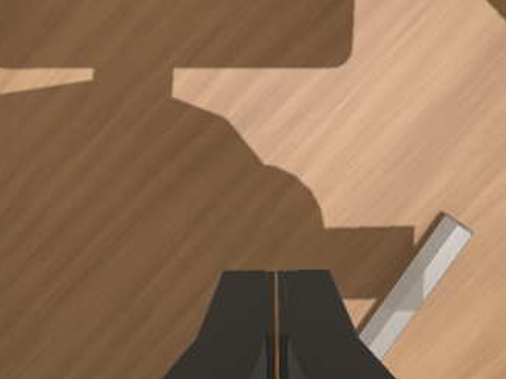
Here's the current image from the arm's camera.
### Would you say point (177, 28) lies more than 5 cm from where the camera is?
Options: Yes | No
Yes

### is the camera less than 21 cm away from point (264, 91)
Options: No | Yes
Yes

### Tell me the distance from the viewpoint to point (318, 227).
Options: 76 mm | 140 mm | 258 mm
140 mm

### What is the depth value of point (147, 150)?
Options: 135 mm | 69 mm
135 mm

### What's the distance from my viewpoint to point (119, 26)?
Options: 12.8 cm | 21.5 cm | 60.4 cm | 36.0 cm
12.8 cm

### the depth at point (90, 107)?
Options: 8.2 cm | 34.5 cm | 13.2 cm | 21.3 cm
13.2 cm

